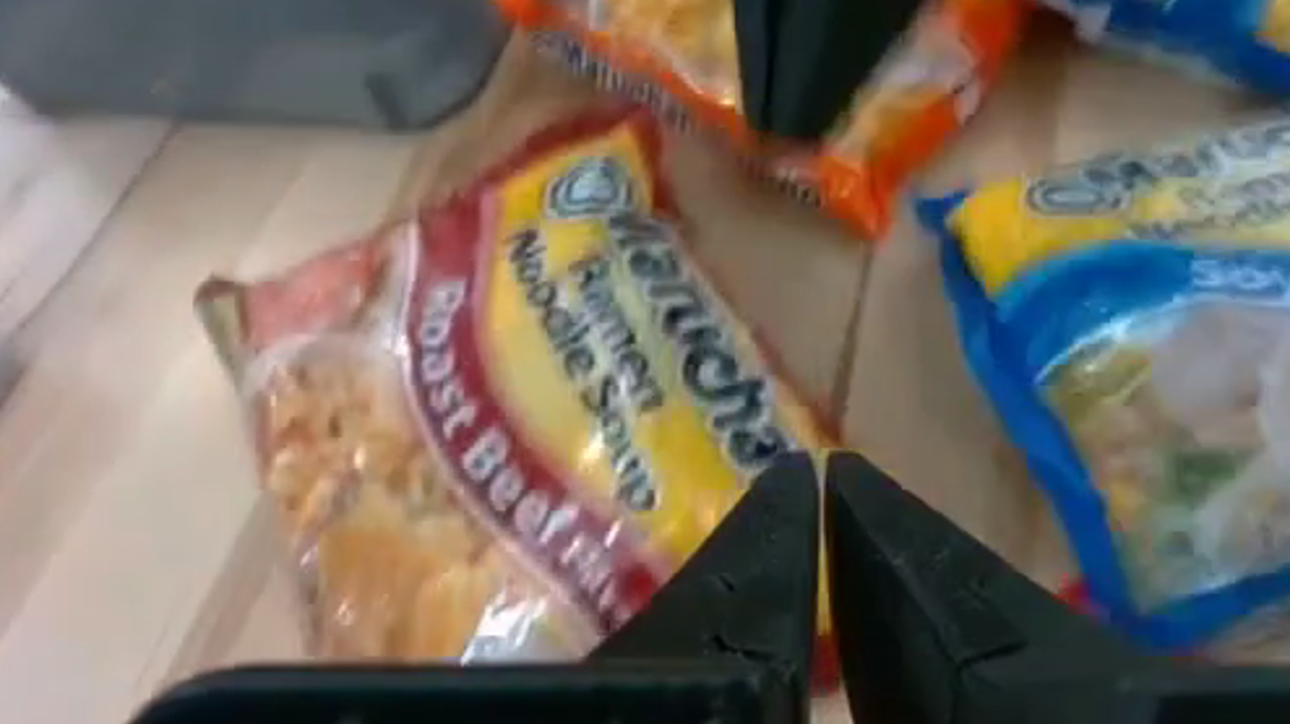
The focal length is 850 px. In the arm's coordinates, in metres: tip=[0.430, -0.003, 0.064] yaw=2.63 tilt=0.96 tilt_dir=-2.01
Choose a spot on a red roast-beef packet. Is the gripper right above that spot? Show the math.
Red roast-beef packet: pixel (501, 412)
Spot straight below the gripper: (832, 637)
Error right in the picture ≈ -0.061 m
Error up in the picture ≈ 0.035 m
Picture right, in the arm's axes = (cos(yaw), sin(yaw)) = (cos(2.63), sin(2.63)) = (-0.872, 0.490)
Picture up, in the arm's axes = (-sin(yaw), cos(yaw)) = (-0.490, -0.872)
Move = error right · picture right + error up · picture up = -0.061 · (-0.872, 0.490) + 0.035 · (-0.490, -0.872) = (0.036, -0.060) m
Goal = tip + move = (0.430, -0.003) + (0.036, -0.060) = (0.466, -0.063) m
Length of the move = √(0.036² + (-0.060)²) = 0.070 m
Lined up (within 0.02 m)? 0.070 ≥ 0.02, so no
